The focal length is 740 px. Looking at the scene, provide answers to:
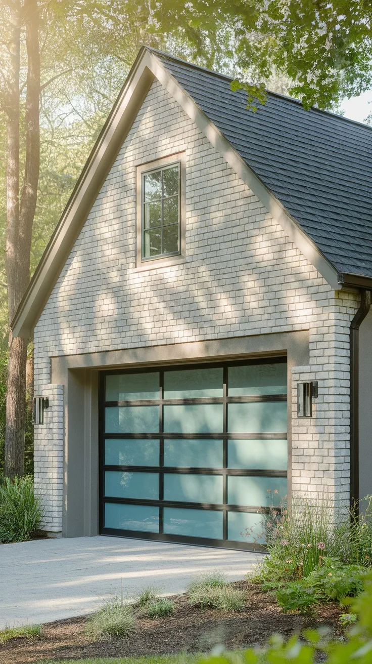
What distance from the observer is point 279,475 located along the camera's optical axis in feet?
32.8

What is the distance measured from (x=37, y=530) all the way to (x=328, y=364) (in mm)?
6653

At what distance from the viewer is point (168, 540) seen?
11539 millimetres

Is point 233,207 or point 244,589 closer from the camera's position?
point 244,589

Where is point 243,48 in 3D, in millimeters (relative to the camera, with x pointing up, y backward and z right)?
(3433, -9000, 703)

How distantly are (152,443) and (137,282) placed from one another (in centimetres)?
261

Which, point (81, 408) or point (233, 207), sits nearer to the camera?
point (233, 207)

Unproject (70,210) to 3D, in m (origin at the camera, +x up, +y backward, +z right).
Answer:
(2.08, -12.73, -1.99)

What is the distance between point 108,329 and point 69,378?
55.4 inches

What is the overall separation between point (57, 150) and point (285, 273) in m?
21.0

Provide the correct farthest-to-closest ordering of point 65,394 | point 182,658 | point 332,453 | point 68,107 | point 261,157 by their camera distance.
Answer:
1. point 68,107
2. point 65,394
3. point 261,157
4. point 332,453
5. point 182,658

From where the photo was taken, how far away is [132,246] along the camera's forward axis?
1180 cm

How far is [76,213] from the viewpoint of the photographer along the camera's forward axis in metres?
12.7

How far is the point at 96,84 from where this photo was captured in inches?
1003

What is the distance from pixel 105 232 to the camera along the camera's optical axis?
12.4 m

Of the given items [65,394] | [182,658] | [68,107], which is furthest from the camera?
[68,107]

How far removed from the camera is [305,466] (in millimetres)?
8977

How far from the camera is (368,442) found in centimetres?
912

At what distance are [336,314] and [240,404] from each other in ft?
8.04

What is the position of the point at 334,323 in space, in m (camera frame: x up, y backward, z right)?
(0.10, -8.72, 1.75)

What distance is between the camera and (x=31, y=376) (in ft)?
80.0

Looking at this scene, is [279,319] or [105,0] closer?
[279,319]

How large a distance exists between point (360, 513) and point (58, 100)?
2340 centimetres
